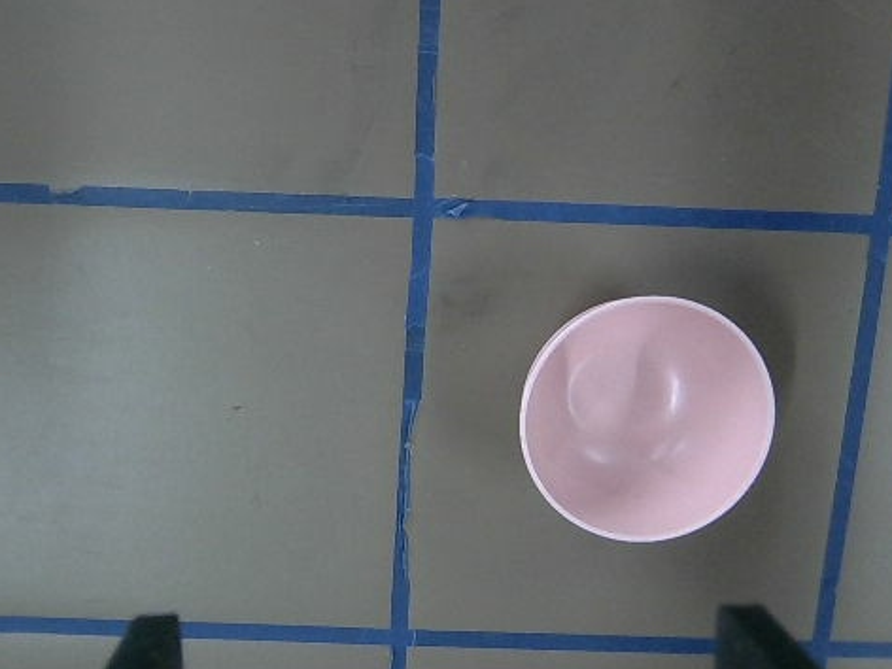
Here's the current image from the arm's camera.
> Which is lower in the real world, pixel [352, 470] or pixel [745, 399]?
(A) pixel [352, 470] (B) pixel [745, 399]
A
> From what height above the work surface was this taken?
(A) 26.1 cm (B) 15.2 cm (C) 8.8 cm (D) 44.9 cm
D
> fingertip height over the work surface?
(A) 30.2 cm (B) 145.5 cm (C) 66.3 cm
A
